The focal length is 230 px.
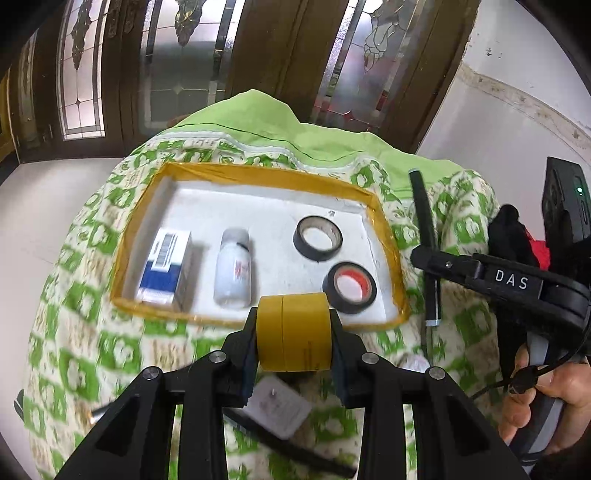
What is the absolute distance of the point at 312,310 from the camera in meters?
0.100

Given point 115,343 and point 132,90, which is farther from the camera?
point 132,90

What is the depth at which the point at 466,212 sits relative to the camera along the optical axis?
220 millimetres

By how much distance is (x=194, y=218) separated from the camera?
257 millimetres

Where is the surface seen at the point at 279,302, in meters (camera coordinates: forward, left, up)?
(0.105, 0.006, -0.023)

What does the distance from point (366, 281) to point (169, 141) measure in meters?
0.336

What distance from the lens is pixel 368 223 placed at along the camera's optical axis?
30.6 centimetres

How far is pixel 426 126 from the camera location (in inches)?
34.43

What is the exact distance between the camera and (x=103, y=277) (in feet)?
0.569

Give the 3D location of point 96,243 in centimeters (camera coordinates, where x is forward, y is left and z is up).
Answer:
(18.1, 21.5, 1.2)

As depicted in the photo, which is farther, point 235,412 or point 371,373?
point 235,412

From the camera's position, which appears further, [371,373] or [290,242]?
[290,242]

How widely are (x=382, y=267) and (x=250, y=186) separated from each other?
202 millimetres

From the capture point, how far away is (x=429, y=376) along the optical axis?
6.1 centimetres

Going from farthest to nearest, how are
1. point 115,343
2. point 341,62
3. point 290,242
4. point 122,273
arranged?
point 341,62, point 290,242, point 122,273, point 115,343

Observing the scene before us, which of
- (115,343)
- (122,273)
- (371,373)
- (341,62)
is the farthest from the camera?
(341,62)

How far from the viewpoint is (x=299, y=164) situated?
0.371m

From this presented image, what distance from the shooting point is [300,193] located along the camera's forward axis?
302 millimetres

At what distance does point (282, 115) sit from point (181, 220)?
306 mm

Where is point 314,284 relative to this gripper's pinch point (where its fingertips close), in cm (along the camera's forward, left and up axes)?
(11.8, -2.5, 0.1)

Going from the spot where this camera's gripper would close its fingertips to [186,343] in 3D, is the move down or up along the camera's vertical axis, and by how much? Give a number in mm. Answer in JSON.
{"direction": "down", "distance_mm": 46}

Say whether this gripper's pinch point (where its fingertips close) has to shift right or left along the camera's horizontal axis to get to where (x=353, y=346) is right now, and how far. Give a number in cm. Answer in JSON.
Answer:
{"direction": "right", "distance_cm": 2.5}

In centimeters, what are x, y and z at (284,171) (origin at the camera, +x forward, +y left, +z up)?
(27.5, 1.0, 10.6)

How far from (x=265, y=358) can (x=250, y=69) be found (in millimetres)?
1083

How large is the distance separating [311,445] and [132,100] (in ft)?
4.831

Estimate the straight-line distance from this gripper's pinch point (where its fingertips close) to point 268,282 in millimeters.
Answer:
108

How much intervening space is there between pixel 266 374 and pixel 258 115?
38.2 cm
